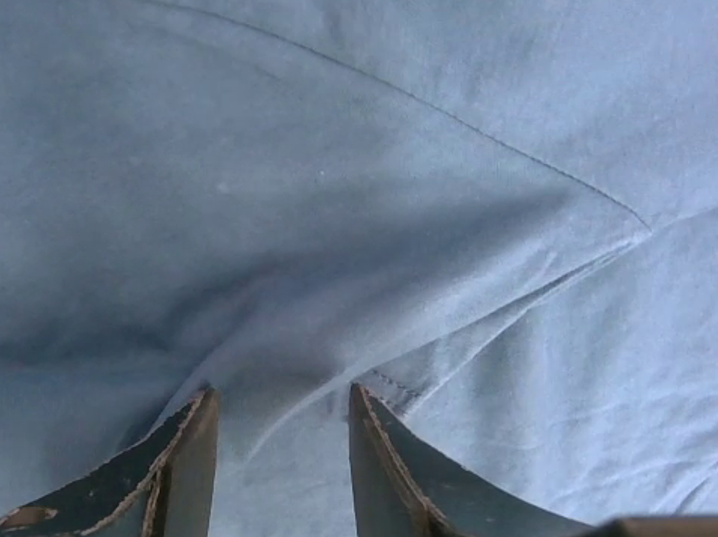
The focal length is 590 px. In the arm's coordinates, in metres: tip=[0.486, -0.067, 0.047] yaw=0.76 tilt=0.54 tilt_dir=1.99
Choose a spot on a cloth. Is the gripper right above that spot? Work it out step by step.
Cloth: pixel (103, 190)
Spot straight below the gripper: (270, 377)
Offset right in the picture ≈ -0.040 m
Offset up in the picture ≈ 0.051 m
Picture right, in the arm's axes = (cos(yaw), sin(yaw)) = (cos(0.76), sin(0.76)) = (0.725, 0.689)
Picture up, in the arm's axes = (-sin(yaw), cos(yaw)) = (-0.689, 0.725)
Move = offset right × picture right + offset up × picture up = -0.040 × (0.725, 0.689) + 0.051 × (-0.689, 0.725) = (-0.064, 0.009) m
Target = tip + move = (0.486, -0.067) + (-0.064, 0.009) = (0.422, -0.058) m
Length of the move = √((-0.064)² + 0.009²) = 0.065 m
Lined up (within 0.02 m)? 0.065 ≥ 0.02, so no
